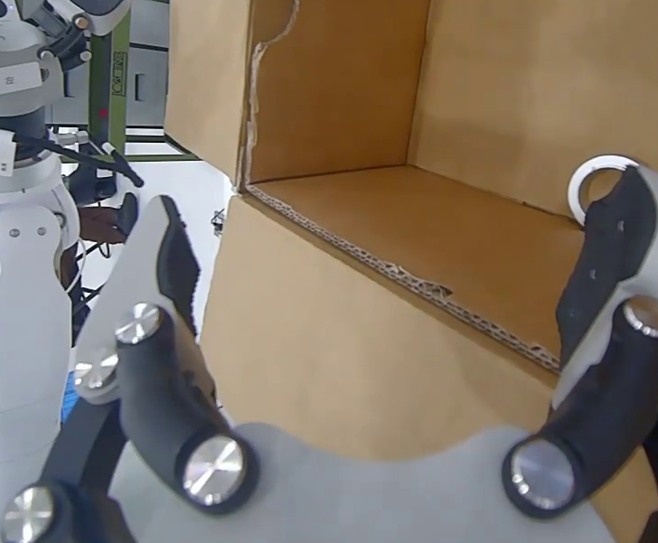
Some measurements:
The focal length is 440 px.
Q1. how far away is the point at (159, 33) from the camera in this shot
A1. 1.639 meters.

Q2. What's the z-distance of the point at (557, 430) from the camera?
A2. 0.066 meters.

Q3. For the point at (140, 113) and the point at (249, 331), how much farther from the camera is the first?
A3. 1.475 meters.

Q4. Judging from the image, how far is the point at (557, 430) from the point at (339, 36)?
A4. 0.260 meters.

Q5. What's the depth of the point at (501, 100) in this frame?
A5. 0.274 meters.

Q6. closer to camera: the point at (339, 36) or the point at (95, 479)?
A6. The point at (95, 479).

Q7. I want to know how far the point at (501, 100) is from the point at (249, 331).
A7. 0.221 meters.

